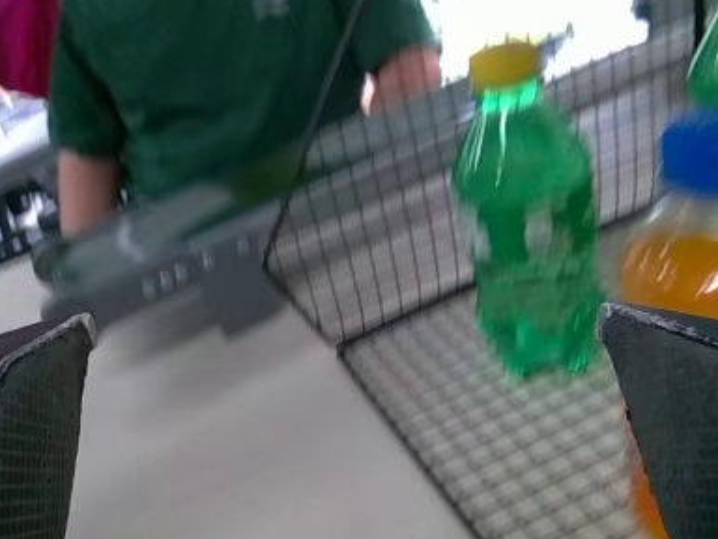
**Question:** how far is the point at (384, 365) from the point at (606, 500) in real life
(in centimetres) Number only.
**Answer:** 14.8

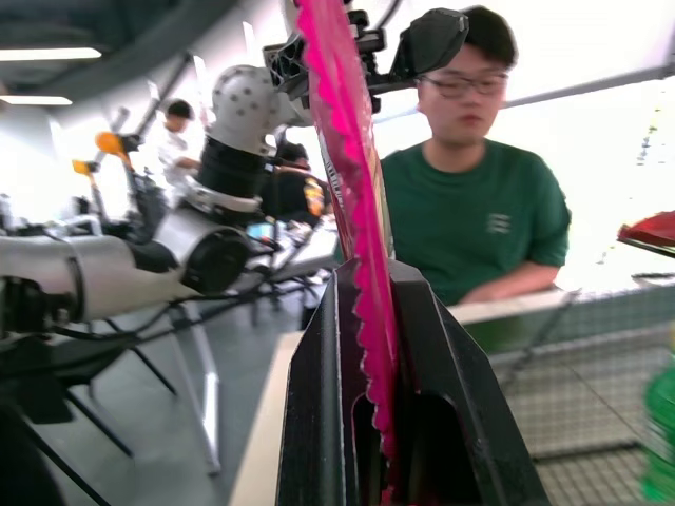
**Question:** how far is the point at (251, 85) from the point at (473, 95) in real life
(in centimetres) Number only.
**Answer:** 53.9

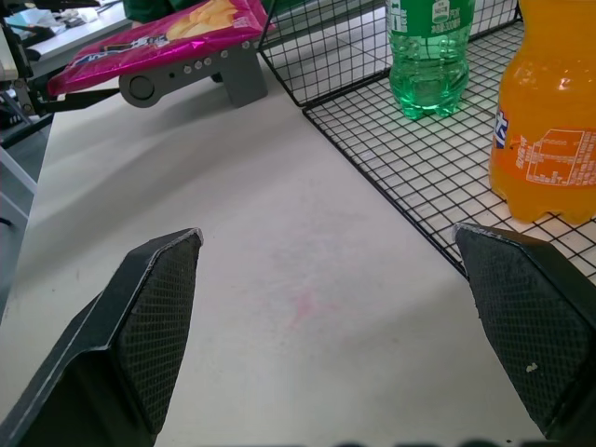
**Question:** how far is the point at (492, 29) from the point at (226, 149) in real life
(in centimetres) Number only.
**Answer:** 31.3

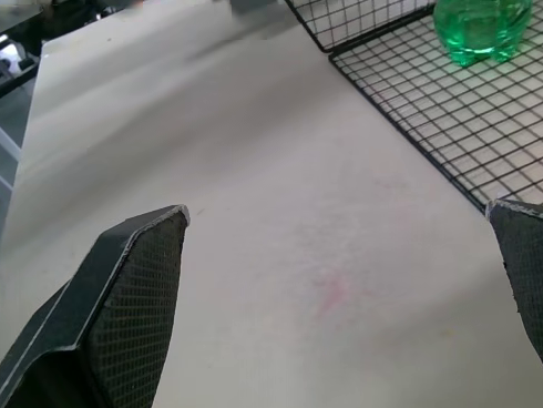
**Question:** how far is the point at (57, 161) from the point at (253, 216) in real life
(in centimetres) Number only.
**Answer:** 22.9

